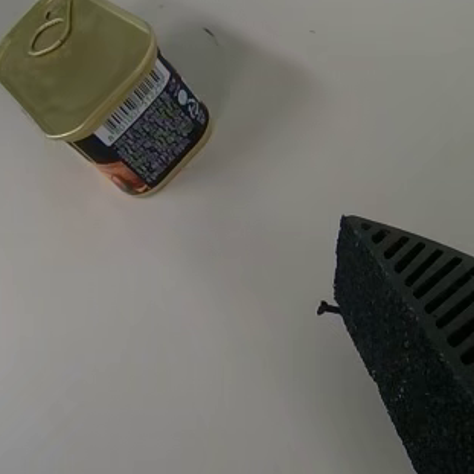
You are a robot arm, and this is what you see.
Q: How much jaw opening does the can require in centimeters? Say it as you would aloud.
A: Five centimetres.
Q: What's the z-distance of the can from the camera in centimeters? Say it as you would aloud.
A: Twenty-four centimetres.
